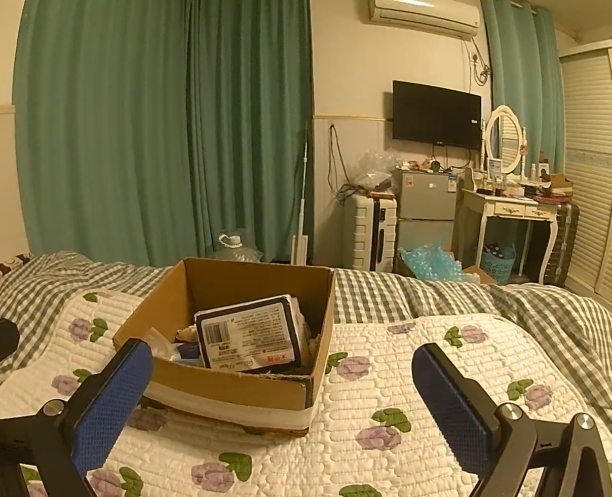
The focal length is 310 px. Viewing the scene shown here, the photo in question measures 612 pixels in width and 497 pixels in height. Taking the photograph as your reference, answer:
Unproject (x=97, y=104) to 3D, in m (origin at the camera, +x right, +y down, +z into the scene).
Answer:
(-0.880, -0.626, 1.015)

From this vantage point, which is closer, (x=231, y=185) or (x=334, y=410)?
(x=334, y=410)

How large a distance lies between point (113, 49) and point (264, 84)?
116.2 centimetres

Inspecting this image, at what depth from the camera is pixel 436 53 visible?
1.859 metres

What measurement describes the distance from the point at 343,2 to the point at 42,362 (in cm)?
258.4

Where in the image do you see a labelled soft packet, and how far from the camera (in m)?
[251,338], 0.341 m

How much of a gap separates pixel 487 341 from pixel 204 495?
16.59 inches

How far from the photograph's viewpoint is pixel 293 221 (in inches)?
90.91

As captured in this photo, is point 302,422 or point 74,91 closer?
point 302,422

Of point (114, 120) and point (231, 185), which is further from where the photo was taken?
point (231, 185)

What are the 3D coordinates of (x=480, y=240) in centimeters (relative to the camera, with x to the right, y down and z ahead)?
(118.4, -5.7, 188.7)

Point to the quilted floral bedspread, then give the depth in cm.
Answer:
(385, 449), 27.2 cm

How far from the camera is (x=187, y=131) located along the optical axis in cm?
201.8

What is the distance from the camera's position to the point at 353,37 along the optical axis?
1877mm

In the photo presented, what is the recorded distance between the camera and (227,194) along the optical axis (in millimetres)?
2232

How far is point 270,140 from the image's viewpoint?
7.042ft

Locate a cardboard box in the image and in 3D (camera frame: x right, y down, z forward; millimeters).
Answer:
(233,383), at (-63, 121, 257)

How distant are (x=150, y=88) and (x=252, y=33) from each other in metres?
0.959

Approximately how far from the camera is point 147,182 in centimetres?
153.2

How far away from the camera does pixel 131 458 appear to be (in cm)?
24.1
